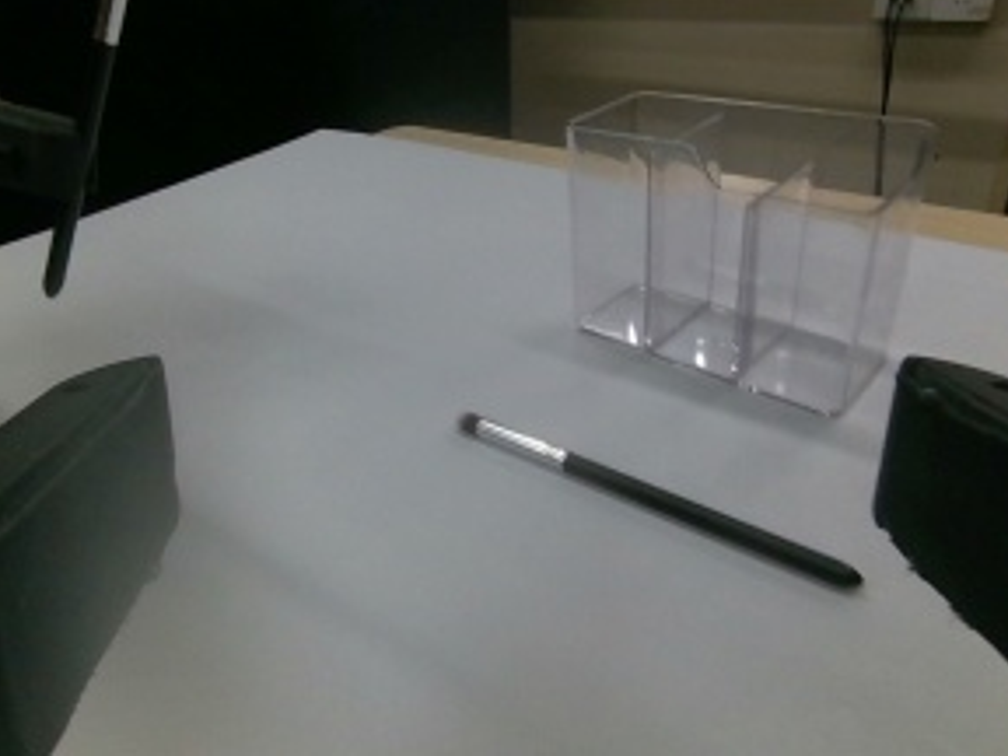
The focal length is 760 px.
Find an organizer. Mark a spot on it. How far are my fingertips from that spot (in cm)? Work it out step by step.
Where the fingertips would meet: at (517, 378), depth ≈ 11.2 cm
Organizer: at (743, 201), depth ≈ 27.7 cm
Ahead = object depth - fingertip depth = 27.7 - 11.2 = 16.5 cm
Right of the fingertips ≈ 9.6 cm
Down from the fingertips ≈ -5.5 cm
Total distance = √(ahead² + right² + down²) = √(16.5² + 9.6² + (-5.5)²) = 19.9 cm
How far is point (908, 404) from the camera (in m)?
0.081
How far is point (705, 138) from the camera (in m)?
0.321
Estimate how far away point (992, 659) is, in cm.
20.2
